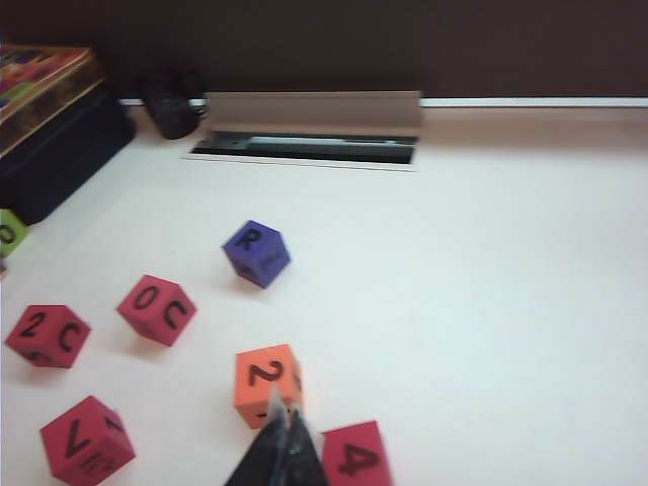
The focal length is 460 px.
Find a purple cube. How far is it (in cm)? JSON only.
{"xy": [257, 253], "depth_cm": 50.6}
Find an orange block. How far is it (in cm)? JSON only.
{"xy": [266, 367], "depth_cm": 40.8}
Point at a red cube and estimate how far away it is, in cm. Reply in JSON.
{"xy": [156, 308], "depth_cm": 47.9}
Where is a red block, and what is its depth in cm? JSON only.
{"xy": [86, 442], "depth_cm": 39.1}
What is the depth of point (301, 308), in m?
0.507
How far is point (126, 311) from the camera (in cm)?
48.4
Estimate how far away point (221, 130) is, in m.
0.802
